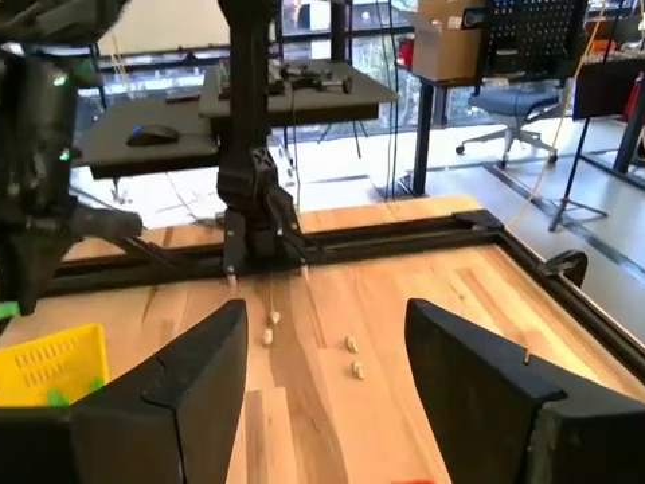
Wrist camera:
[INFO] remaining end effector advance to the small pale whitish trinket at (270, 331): 36.8 cm
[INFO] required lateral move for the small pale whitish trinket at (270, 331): left
